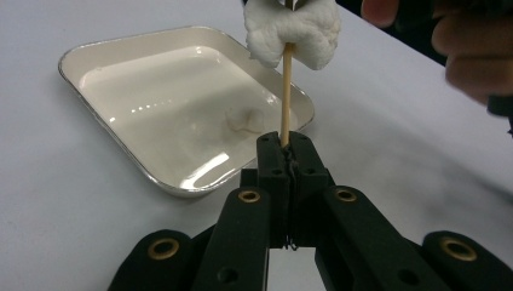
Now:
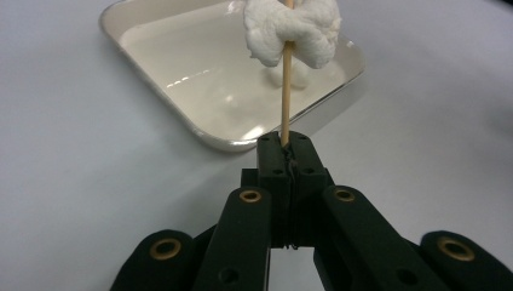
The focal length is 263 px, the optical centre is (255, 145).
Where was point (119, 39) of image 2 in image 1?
[78, 81]
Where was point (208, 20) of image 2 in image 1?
[171, 64]
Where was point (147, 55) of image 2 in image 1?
[106, 97]
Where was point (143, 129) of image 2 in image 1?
[96, 174]
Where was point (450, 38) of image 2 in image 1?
[389, 88]
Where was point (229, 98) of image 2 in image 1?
[187, 143]
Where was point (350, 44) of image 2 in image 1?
[302, 93]
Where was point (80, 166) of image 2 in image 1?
[21, 217]
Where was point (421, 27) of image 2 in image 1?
[365, 77]
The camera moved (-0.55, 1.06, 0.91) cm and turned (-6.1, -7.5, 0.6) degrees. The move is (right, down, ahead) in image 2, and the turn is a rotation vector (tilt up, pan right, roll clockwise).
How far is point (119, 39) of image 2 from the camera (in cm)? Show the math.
Same point in image 1: (78, 81)
Lens distortion: small
Without the rotation = (78, 81) rotated by (6.1, 7.5, -0.6) degrees = (119, 58)
Disparity in y = 58 - 39 = 19 px
Pixels from centre = 58 - 145 = -87 px
Depth = (focal length · move down - pixels from centre · move ahead) / disparity = (263 · 1.06 - (-87) · 0.91) / 19 = (278.78 - (-79.17)) / 19 = 357.95 / 19 = 18.8 cm
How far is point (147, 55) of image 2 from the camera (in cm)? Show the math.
Same point in image 1: (106, 97)
Lens distortion: small
Without the rotation = (106, 97) rotated by (6.1, 7.5, -0.6) degrees = (145, 73)
Disparity in y = 73 - 55 = 18 px
Pixels from centre = 73 - 145 = -72 px
Depth = (focal length · move down - pixels from centre · move ahead) / disparity = (263 · 1.06 - (-72) · 0.91) / 18 = (278.78 - (-65.52)) / 18 = 344.3 / 18 = 19.1 cm
